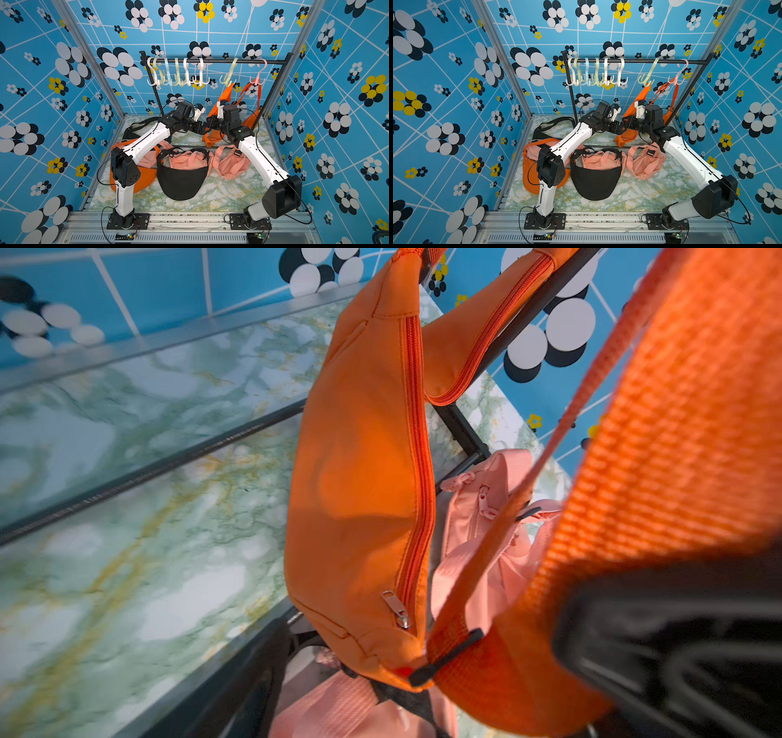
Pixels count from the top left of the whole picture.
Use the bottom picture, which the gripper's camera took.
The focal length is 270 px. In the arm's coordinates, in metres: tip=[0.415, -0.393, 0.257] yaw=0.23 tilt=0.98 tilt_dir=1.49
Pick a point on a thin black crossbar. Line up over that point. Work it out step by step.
Thin black crossbar: pixel (139, 475)
Spot straight below the gripper: (313, 622)
Gap right in the image ≈ -0.181 m
Gap up in the image ≈ 0.121 m
Image right, in the arm's axes = (cos(yaw), sin(yaw)) = (cos(0.23), sin(0.23)) = (0.974, 0.228)
Image up, in the arm's axes = (-sin(yaw), cos(yaw)) = (-0.228, 0.974)
Move = gap right × image right + gap up × image up = -0.181 × (0.974, 0.228) + 0.121 × (-0.228, 0.974) = (-0.204, 0.077) m
Goal = tip + move = (0.415, -0.393) + (-0.204, 0.077) = (0.211, -0.316) m
Length of the move = √((-0.204)² + 0.077²) = 0.218 m
Lined up already (within 0.02 m)? 0.218 ≥ 0.02, so no
